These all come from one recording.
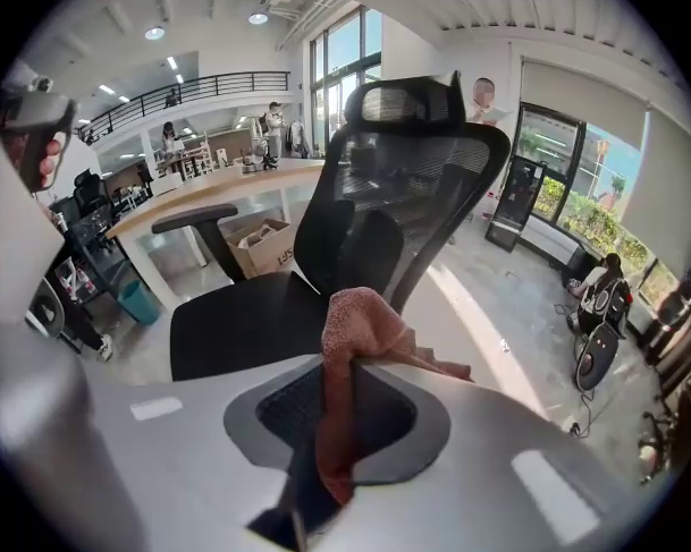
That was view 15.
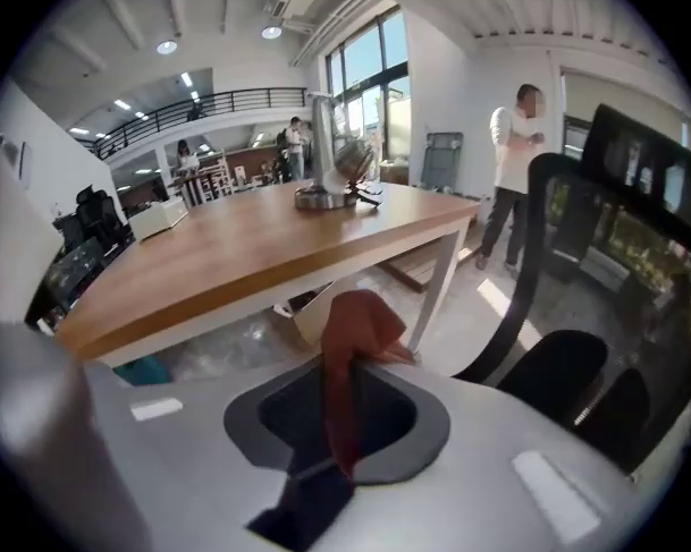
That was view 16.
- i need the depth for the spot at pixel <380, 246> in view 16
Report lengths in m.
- roughly 0.270m
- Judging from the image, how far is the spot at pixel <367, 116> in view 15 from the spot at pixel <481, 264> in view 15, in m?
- roughly 1.709m
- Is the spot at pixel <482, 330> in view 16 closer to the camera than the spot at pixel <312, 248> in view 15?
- nope
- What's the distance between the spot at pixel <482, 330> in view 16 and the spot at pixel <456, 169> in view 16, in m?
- roughly 2.602m
